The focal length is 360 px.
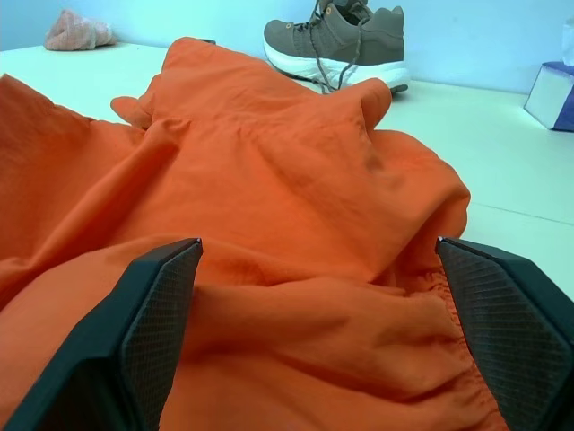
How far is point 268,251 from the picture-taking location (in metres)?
0.149

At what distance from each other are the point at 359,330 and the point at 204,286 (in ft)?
0.158

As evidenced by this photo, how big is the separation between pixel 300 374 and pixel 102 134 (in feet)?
0.629

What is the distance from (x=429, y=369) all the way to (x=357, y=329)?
28mm

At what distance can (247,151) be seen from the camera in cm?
19.4

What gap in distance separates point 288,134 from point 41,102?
0.131m

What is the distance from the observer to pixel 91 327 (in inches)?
2.40

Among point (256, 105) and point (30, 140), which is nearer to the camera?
point (30, 140)

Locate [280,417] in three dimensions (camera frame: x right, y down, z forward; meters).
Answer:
(-0.001, 0.055, 0.097)

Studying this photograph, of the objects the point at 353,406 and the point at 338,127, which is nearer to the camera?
the point at 353,406

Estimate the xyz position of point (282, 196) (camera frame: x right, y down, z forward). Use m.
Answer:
(-0.002, -0.009, 0.171)

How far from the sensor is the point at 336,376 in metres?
0.105

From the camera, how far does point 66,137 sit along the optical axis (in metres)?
0.194

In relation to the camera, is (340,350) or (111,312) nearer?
(111,312)

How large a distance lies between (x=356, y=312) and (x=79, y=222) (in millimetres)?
128

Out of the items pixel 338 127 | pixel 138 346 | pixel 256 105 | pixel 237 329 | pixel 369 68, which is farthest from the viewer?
pixel 369 68

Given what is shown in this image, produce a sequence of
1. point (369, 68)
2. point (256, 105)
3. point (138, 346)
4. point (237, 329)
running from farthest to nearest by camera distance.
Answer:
point (369, 68)
point (256, 105)
point (237, 329)
point (138, 346)

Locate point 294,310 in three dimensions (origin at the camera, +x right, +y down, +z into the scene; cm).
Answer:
(0.3, 2.8, 10.6)

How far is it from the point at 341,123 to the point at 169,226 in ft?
0.316

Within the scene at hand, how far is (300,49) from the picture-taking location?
0.496m

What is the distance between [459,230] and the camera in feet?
0.490

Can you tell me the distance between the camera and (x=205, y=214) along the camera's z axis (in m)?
0.166

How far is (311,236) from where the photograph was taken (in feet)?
0.508
